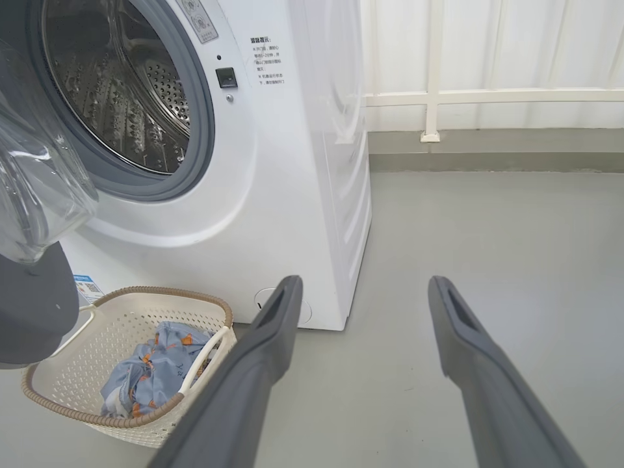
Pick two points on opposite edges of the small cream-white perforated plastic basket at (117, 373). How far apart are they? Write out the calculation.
Real size ≈ 22.4 cm
Edges: (82, 421), (180, 289)
Size in pixels = √((180 - 82)² + (421 - 289)²) = 164 px
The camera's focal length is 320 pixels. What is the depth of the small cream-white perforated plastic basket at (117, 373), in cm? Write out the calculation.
Depth = focal length · real size / size in pixels = 320 · 22.4 / 164 = 43.7 cm
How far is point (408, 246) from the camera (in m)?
0.809
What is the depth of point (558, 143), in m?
1.095
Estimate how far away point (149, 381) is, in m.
0.449
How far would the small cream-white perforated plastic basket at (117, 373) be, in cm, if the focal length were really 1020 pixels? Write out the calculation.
Depth = focal length · real size / size in pixels = 1020 · 22.4 / 164 = 139.3 cm
